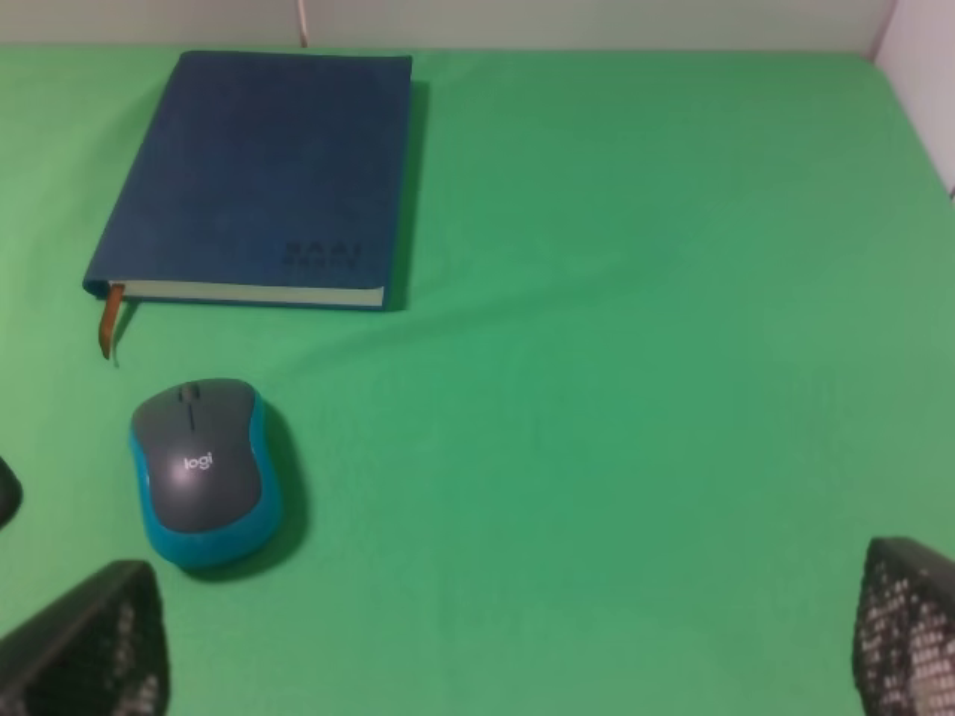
The mouse near column 202, row 472 sits 279 mm from the gripper's fingertips.
